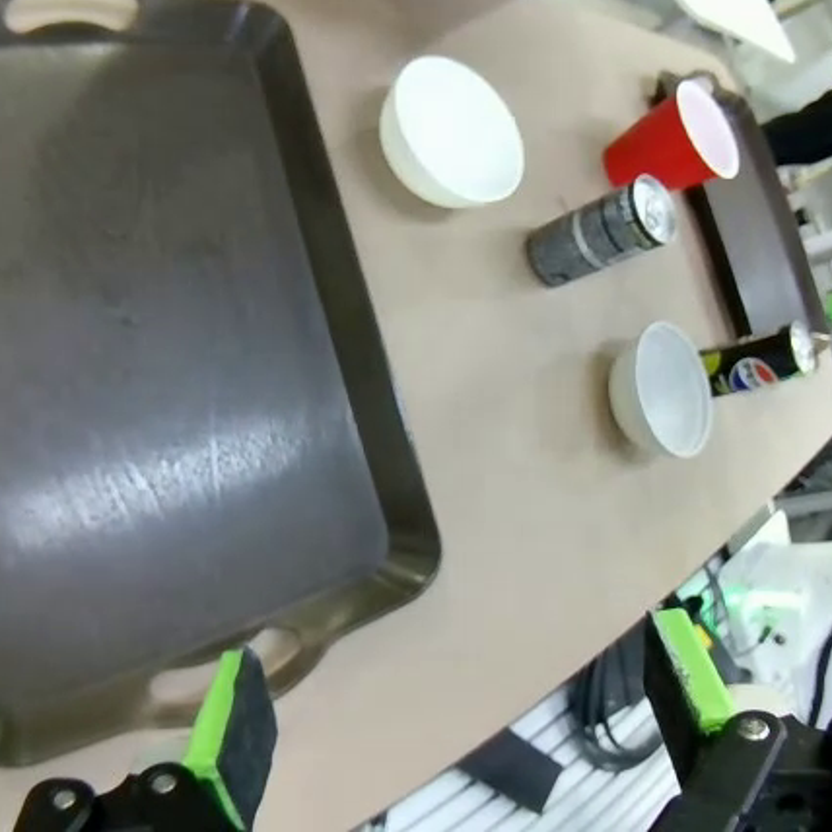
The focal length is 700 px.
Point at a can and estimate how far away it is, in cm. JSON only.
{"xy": [630, 220], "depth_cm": 49.0}
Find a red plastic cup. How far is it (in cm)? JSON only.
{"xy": [683, 142], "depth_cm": 58.4}
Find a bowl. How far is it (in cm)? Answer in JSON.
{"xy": [450, 133], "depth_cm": 49.5}
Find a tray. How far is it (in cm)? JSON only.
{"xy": [138, 444], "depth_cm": 35.1}
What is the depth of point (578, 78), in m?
0.69
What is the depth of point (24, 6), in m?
0.33
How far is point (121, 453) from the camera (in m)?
0.34
